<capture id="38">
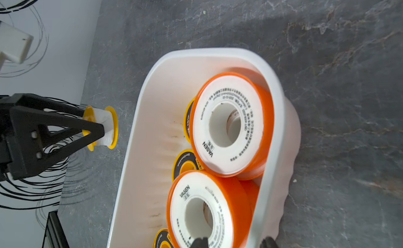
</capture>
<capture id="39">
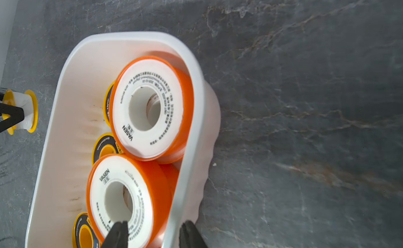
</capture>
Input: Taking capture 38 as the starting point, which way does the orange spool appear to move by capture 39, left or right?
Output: left
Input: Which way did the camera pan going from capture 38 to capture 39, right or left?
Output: right
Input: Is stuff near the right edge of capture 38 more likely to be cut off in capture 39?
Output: no
